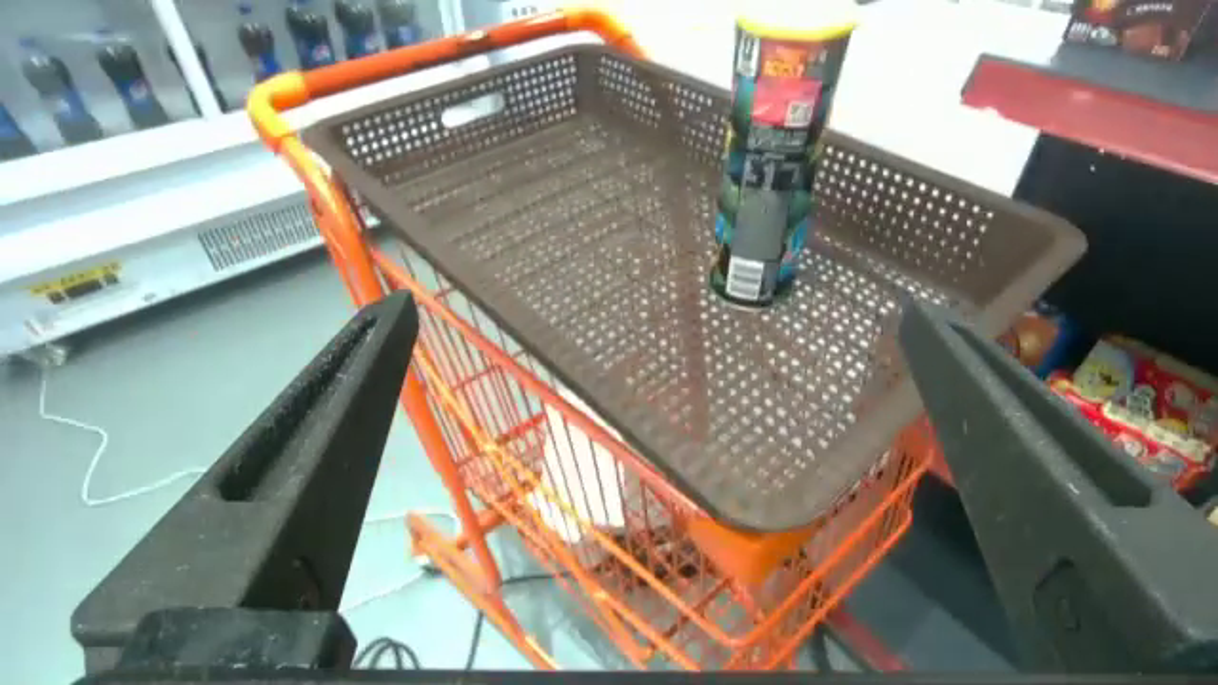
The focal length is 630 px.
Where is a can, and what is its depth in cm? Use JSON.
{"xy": [788, 56], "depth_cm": 36.4}
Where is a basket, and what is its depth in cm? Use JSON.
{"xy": [602, 158], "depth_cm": 66.0}
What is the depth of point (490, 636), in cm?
105.6
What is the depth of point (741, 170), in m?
0.424
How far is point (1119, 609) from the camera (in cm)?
7.1
